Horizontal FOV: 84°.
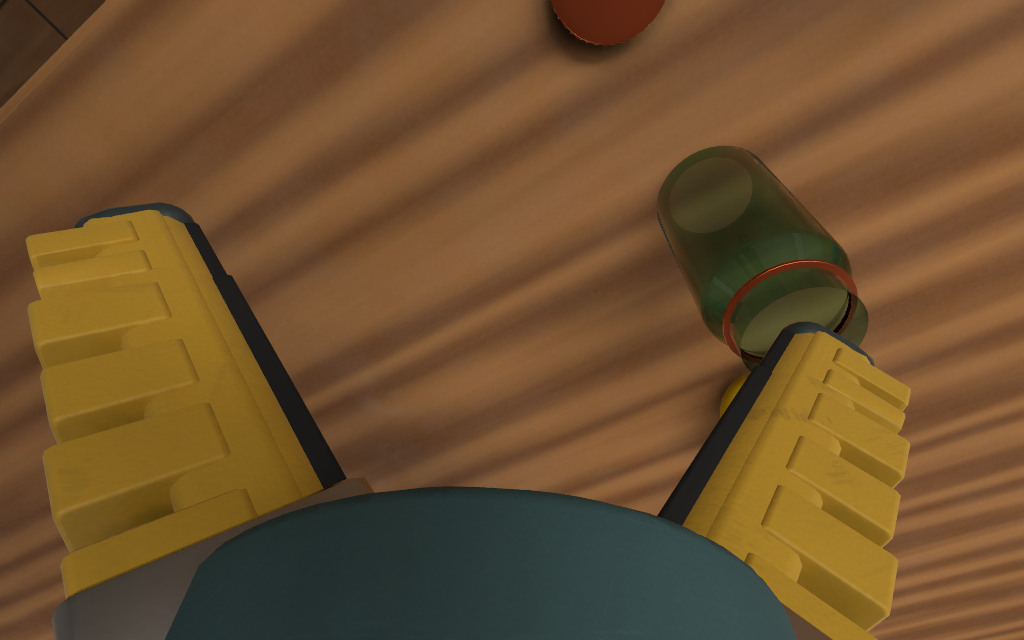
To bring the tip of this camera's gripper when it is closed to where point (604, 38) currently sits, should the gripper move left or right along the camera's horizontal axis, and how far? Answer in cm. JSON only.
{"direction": "right", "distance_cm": 4.9}

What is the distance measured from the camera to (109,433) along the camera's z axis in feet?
0.20

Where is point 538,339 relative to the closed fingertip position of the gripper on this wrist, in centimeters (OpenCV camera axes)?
(2.3, 1.3, 29.9)

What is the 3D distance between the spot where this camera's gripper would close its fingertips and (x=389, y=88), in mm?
238

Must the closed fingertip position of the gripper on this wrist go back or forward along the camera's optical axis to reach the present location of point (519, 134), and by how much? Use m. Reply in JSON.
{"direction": "forward", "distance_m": 0.206}

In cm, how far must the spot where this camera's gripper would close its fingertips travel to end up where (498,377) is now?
32.5

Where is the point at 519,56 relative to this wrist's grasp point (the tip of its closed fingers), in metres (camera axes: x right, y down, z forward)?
(0.007, -0.141, 0.181)

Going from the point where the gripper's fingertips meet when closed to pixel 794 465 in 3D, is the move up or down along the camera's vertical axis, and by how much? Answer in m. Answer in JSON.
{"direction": "down", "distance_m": 0.019}

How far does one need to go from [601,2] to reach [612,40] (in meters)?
0.02

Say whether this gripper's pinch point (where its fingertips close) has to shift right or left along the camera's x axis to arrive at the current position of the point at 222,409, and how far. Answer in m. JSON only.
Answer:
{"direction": "left", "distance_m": 0.031}

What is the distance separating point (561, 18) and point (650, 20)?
0.143ft

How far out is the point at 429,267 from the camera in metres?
0.38

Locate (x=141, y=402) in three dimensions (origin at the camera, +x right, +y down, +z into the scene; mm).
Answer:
(-43, 10, 66)

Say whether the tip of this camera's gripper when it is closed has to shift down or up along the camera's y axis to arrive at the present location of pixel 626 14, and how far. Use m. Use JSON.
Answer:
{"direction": "up", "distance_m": 0.150}

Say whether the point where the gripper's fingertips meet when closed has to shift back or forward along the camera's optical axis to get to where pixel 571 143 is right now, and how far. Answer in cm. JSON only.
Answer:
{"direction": "forward", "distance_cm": 21.0}

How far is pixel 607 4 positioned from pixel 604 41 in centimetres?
1.6

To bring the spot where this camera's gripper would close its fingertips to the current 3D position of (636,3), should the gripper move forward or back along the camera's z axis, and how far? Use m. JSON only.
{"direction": "forward", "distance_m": 0.153}

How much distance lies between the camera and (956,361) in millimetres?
432

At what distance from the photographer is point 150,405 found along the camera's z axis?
0.07 meters

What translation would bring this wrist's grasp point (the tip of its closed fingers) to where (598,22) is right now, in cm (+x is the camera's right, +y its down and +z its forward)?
(4.6, -14.7, 15.8)
